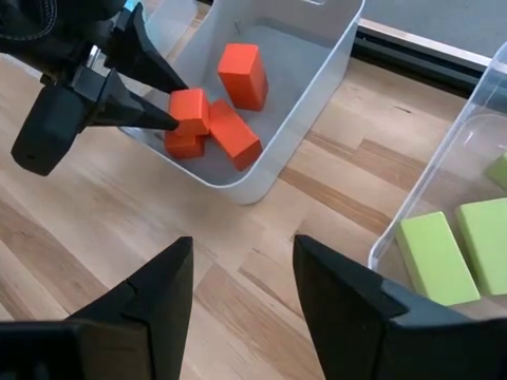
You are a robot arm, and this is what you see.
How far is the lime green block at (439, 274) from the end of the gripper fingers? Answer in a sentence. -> The gap between the jaw tips and the lime green block at (439, 274) is about 19 centimetres.
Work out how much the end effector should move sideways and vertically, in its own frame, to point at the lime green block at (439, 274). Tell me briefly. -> The gripper should go 14 centimetres right and 8 centimetres down.
